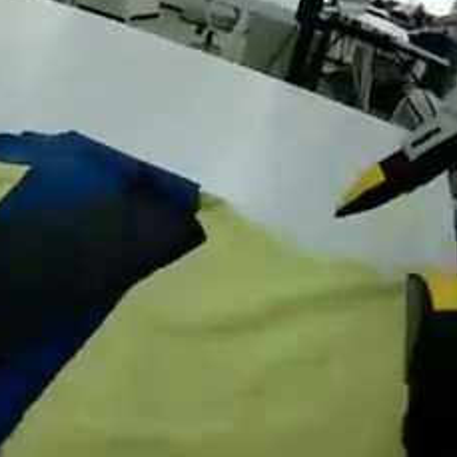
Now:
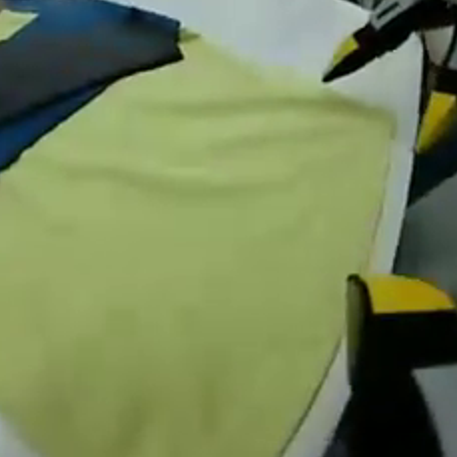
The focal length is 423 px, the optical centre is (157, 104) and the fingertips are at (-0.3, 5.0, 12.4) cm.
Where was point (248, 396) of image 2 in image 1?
out of view
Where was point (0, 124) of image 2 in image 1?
out of view
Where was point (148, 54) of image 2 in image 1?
[164, 242]
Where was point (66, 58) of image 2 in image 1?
[66, 253]
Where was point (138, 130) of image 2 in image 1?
[158, 364]
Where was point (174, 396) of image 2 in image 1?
out of view
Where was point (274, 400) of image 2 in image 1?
out of view
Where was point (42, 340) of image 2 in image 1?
out of view
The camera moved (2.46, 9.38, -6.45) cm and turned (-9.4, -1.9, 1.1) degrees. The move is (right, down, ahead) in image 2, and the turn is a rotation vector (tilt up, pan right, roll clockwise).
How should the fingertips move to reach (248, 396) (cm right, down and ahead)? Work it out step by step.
In image 1: out of view, so can't triangulate
Estimated depth ≈ 14.2 cm
Right of the camera ≈ 3.8 cm
Down from the camera ≈ 12.1 cm
From the fingertips = (right, down, depth) − fingertips = (3.8, 12.1, 14.2) − (-0.3, 5.0, 12.4) = (4.1, 7.1, 1.8) cm
Is that point where the fingertips would close? no
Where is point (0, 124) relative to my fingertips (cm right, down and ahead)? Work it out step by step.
In image 1: out of view, so can't triangulate
Estimated depth ≈ 26.4 cm
Right of the camera ≈ -10.3 cm
Down from the camera ≈ 1.3 cm
From the fingertips = (right, down, depth) − fingertips = (-10.3, 1.3, 26.4) − (-0.3, 5.0, 12.4) = (-10.0, -3.7, 14.0) cm
Is that point where the fingertips would close? no
